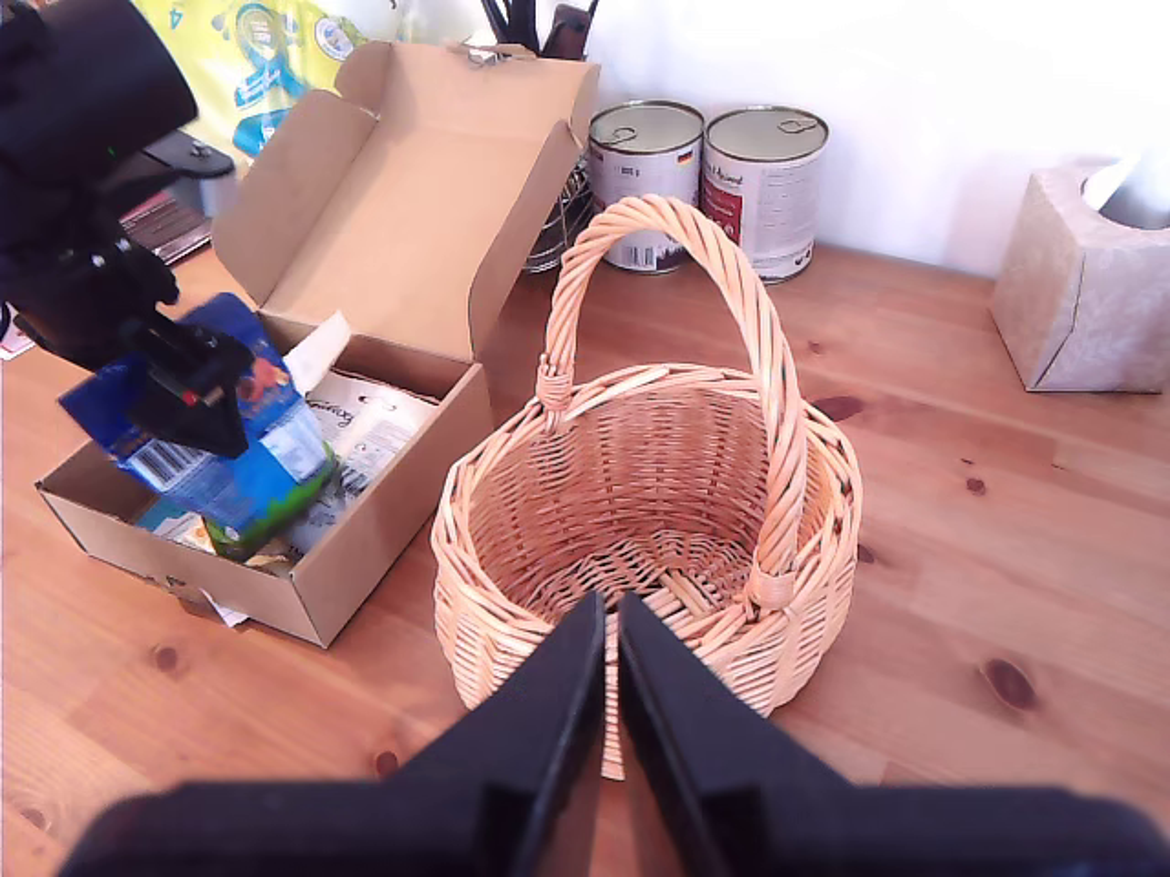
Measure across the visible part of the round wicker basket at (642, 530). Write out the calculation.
True size ≈ 19.5 cm
Opposite edges: (510, 419), (848, 601)
Size in the image = sqrt((848 - 510)^2 + (601 - 419)^2) = 384 px
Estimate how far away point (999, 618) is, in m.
0.48
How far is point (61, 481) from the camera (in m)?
0.52
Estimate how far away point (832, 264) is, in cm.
75.7
